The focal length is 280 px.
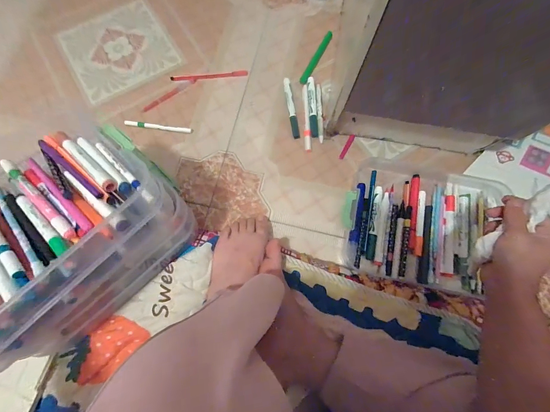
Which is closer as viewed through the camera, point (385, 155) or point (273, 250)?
point (273, 250)

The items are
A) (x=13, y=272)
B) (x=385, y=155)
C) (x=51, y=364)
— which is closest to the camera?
(x=13, y=272)

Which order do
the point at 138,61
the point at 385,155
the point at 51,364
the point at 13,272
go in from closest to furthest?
the point at 13,272, the point at 51,364, the point at 385,155, the point at 138,61

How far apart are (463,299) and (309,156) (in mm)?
362

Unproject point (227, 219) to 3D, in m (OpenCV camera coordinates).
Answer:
(-0.091, 0.026, 0.523)

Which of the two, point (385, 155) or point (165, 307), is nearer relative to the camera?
point (165, 307)

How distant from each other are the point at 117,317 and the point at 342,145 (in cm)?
50.2

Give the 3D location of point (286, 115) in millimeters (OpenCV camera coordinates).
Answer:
(24, -189, 573)

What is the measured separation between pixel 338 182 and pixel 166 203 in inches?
12.78

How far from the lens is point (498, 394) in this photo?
0.314 m

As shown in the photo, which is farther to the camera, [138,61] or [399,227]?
[138,61]

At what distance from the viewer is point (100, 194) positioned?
31.9 centimetres

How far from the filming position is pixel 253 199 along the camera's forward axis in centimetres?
53.4

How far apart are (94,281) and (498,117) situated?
680mm

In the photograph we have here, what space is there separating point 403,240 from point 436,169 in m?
0.179

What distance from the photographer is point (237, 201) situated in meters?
0.533

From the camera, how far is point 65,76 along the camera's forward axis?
61.0cm

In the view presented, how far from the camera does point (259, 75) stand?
1.969 ft

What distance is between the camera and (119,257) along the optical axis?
1.112 feet

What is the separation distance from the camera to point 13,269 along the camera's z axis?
282 millimetres

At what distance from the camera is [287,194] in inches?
21.06

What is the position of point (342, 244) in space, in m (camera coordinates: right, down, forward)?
(0.123, 0.070, 0.505)

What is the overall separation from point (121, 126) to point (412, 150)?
60.9cm
